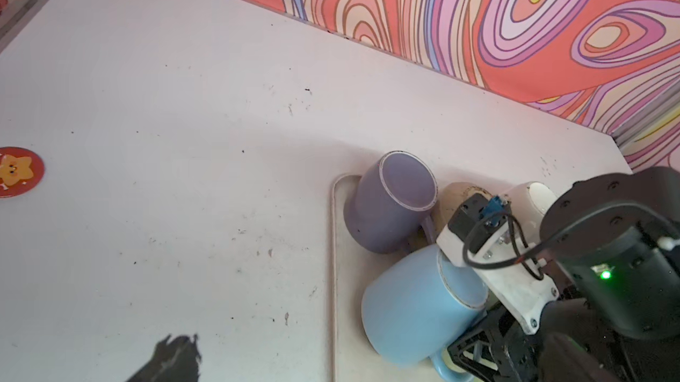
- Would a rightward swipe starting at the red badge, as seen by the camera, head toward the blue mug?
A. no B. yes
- B.
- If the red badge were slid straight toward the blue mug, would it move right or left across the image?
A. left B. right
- B.
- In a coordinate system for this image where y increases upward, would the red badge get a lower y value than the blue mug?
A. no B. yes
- A.
